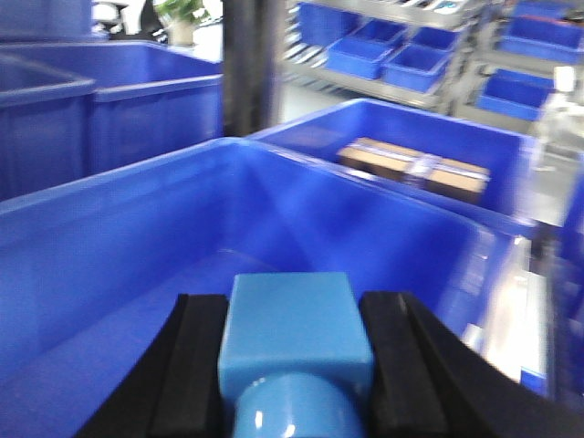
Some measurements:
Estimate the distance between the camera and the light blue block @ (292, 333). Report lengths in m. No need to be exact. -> 0.09 meters.
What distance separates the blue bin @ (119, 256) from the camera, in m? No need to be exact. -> 0.44 meters.
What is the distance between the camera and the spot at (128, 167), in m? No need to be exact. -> 0.42 meters.
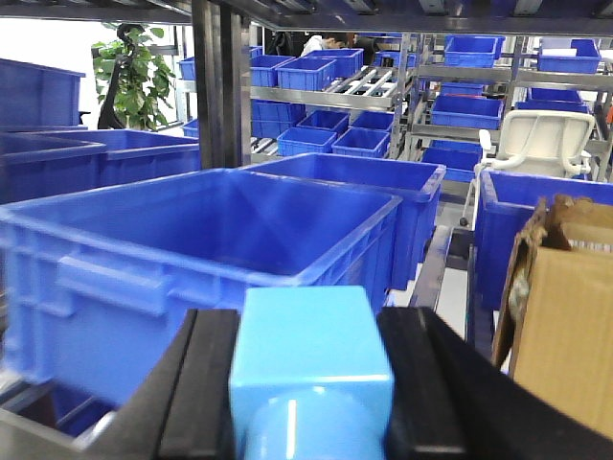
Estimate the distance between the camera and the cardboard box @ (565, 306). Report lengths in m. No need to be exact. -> 0.35 meters.
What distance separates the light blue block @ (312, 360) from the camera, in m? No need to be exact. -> 0.09 meters.
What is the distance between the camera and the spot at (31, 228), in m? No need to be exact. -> 0.37 meters.
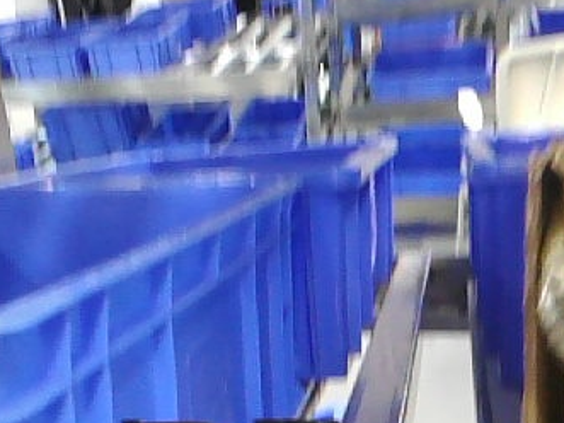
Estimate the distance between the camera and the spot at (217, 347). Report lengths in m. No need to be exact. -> 0.43 meters.
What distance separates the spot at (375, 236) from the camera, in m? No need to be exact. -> 0.85 meters.
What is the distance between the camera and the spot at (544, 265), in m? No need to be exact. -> 0.32 meters.
